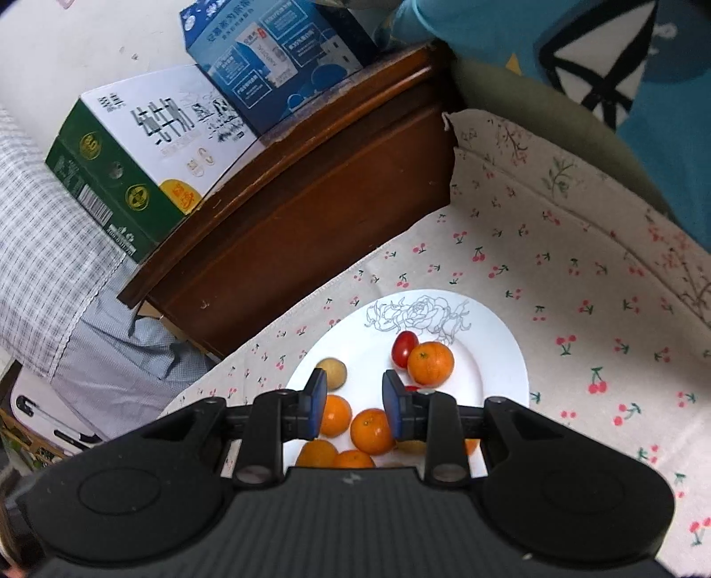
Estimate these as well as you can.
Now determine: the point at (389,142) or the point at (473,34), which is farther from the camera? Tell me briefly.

The point at (389,142).

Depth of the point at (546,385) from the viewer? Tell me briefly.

0.175 m.

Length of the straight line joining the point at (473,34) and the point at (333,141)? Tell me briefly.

~0.169 m

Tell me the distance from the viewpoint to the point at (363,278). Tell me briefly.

Close to 0.350 m.

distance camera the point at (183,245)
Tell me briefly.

0.330 m from the camera.

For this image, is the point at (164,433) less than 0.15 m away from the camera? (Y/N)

Y

